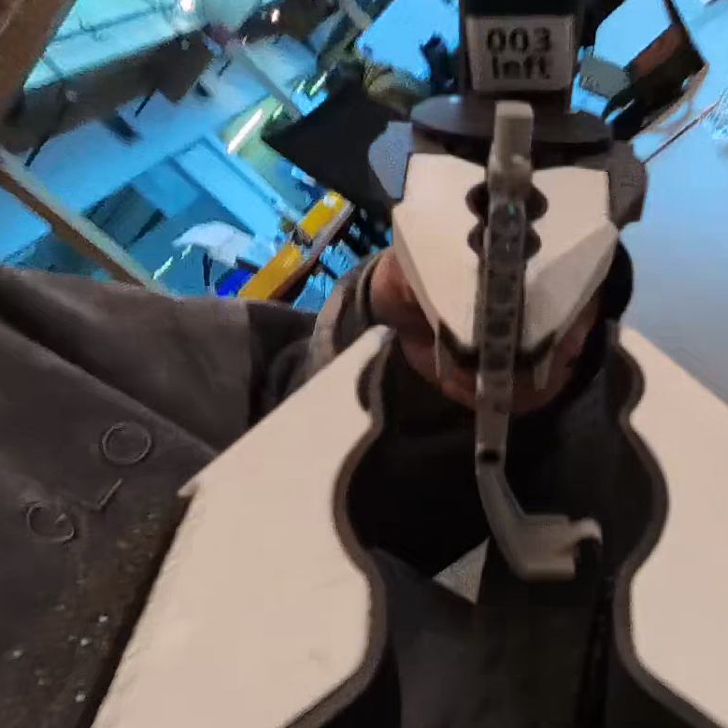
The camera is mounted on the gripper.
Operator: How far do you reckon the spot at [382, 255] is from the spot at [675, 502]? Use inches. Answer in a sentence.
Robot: I get 9.8 in.
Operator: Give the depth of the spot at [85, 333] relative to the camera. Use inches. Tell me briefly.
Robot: Estimated at 17.2 in.
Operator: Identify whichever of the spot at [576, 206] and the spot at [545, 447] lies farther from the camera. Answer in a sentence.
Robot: The spot at [545, 447] is farther.
